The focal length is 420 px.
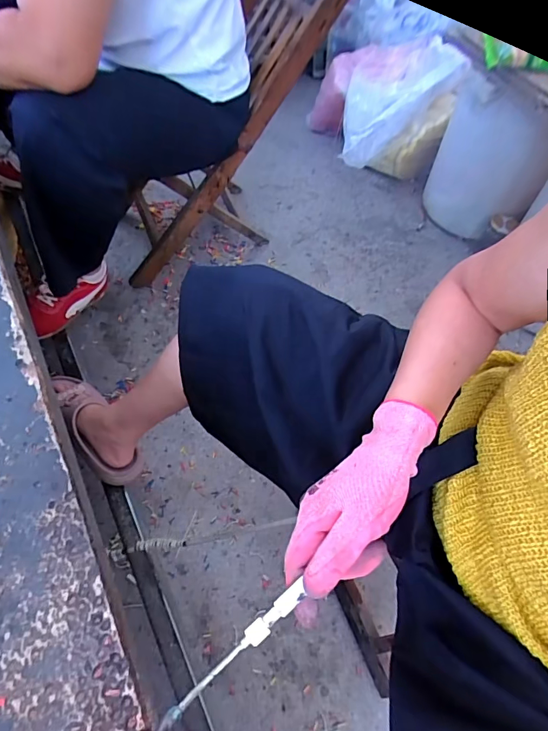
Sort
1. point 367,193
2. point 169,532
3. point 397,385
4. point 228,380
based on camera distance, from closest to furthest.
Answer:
point 397,385 → point 228,380 → point 169,532 → point 367,193

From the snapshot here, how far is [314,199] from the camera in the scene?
1382 millimetres

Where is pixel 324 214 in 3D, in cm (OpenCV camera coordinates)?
(16.0, -48.1, 135.2)

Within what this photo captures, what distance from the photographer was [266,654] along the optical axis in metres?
0.770

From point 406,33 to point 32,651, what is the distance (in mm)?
1865

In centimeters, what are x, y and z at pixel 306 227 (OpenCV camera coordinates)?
(10.0, -43.0, 131.8)

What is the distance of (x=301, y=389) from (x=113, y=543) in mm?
574

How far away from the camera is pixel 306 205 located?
4.493ft

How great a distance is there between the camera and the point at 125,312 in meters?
1.126

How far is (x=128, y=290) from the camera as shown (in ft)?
3.777

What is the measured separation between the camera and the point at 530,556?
308 mm

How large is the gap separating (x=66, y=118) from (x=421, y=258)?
101.0 cm

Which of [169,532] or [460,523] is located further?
[169,532]

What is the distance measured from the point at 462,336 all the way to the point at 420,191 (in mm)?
1205

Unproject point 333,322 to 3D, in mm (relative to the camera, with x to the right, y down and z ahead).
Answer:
(68, -50, 490)

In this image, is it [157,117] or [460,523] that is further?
[157,117]

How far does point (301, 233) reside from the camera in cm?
129.1

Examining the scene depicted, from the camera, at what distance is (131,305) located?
1137mm

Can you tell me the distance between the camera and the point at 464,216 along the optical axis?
1.289 metres

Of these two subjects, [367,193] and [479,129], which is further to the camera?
[367,193]

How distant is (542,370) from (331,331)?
23.7 cm

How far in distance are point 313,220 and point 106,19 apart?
804 millimetres

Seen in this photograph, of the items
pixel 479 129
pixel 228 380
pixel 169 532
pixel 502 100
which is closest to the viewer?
pixel 228 380
